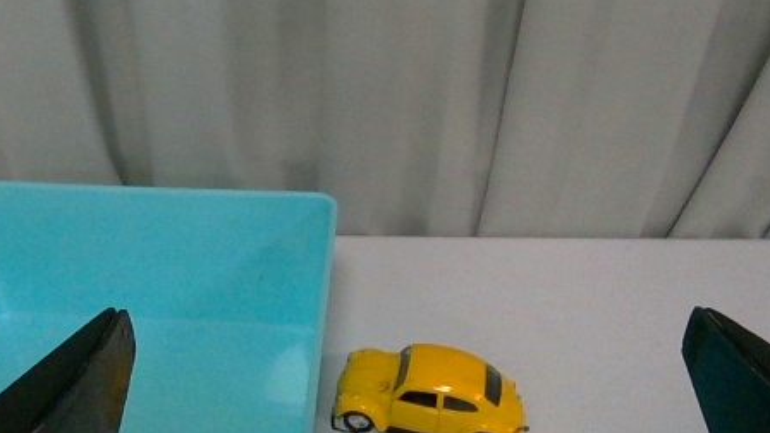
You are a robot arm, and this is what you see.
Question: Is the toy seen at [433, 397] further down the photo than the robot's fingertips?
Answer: Yes.

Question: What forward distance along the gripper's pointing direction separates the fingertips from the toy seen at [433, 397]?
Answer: About 18.1 cm.

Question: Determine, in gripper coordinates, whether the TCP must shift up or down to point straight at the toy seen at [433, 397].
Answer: You'd move down.

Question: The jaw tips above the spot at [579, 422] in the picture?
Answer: Yes.

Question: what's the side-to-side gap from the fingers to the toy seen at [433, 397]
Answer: That's 4.4 cm right.

